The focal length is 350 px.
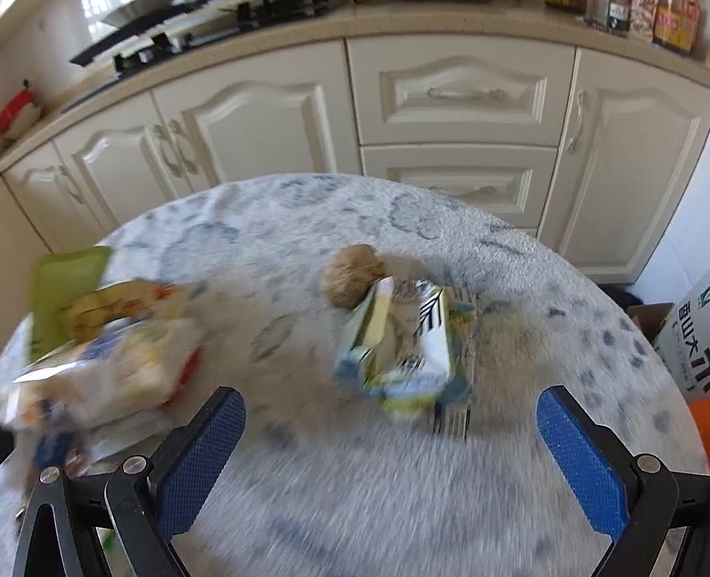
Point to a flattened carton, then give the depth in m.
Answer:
(402, 345), 0.150 m

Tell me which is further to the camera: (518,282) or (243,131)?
(243,131)

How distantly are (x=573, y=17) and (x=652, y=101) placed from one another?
0.814 feet

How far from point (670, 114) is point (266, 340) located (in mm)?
835

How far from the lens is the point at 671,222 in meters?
0.65

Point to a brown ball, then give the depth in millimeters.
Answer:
[351,277], 178 millimeters

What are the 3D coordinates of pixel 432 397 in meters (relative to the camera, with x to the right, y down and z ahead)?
(0.031, 0.044, 0.136)

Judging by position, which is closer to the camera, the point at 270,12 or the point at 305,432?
the point at 305,432

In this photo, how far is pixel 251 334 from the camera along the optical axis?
0.629 ft

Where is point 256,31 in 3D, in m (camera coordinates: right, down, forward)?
(-0.194, -0.470, 0.510)

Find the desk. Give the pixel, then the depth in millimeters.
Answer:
[338, 511], 127 millimeters

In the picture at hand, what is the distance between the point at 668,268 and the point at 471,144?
26.28 inches

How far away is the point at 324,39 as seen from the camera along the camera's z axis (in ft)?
1.57

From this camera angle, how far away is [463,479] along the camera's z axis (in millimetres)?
128

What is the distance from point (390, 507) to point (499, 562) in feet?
0.17

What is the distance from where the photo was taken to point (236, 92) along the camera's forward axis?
56.2cm

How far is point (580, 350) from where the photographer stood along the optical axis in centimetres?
15.3

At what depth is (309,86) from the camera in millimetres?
552

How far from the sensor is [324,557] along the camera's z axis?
115 mm

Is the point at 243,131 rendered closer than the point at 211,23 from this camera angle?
Yes
